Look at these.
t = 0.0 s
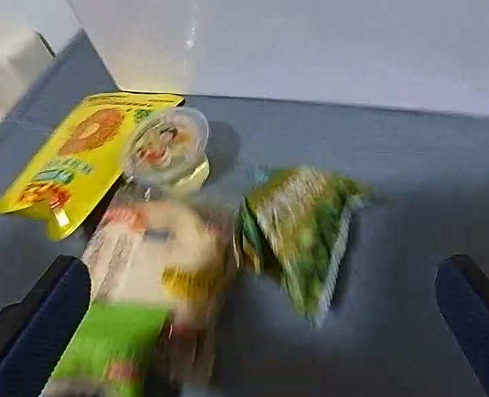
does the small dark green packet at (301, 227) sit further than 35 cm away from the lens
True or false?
false
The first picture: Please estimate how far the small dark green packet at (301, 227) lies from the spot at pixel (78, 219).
Close to 11.9 cm.
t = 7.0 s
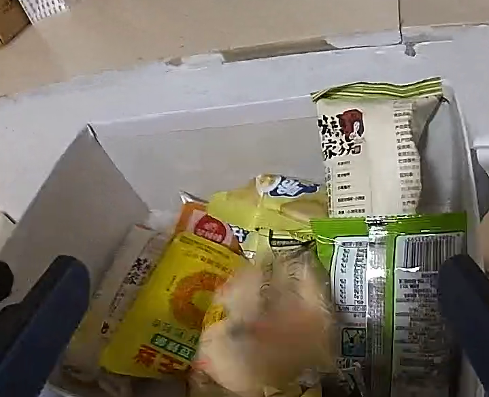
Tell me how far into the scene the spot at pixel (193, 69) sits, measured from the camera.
Close to 33.5 cm.
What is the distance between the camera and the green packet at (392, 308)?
It's 19.2 cm away.
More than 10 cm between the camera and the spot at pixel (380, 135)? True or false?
true
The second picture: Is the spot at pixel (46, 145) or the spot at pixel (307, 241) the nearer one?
Going with the spot at pixel (307, 241).
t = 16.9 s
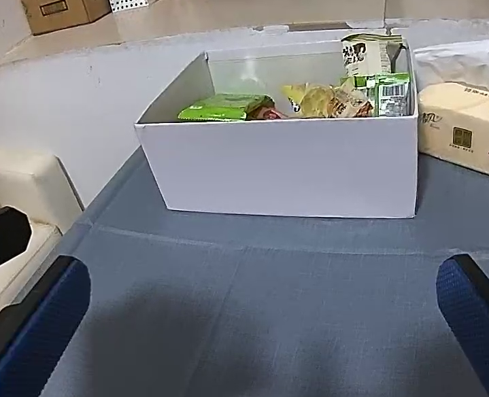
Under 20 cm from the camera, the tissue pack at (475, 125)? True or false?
false
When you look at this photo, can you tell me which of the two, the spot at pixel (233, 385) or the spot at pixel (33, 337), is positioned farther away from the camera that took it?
Looks like the spot at pixel (233, 385).
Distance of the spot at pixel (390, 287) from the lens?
Estimated at 35.3 cm.
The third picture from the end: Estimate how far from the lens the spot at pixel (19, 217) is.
Roughly 24.7 cm from the viewpoint.
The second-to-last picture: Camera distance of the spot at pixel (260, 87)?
About 32.7 cm.
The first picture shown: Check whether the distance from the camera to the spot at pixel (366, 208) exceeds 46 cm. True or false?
false
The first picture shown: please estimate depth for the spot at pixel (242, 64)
22.5 cm, roughly.
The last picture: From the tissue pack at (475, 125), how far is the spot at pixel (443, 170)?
Around 7.0 cm, point to point.
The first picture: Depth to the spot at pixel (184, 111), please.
It's roughly 21.3 cm from the lens.
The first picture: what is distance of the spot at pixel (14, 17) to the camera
Somewhere near 71.3 cm.
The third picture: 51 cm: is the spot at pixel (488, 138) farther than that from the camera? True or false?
false
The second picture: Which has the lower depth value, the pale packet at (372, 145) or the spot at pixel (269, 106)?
That would be the pale packet at (372, 145).
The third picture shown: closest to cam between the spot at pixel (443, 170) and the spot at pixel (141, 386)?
Closer: the spot at pixel (141, 386)
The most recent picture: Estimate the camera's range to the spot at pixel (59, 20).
Close to 91.3 cm.
